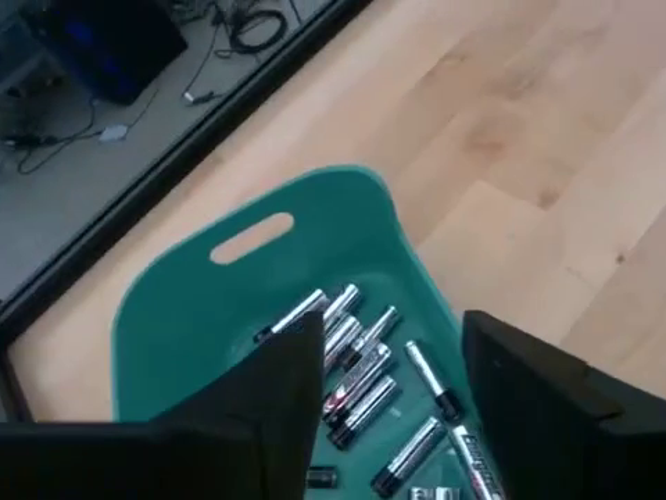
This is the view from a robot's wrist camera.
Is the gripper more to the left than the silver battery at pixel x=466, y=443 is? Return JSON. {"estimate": true}
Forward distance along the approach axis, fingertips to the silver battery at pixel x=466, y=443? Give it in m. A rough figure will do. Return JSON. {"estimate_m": 0.06}
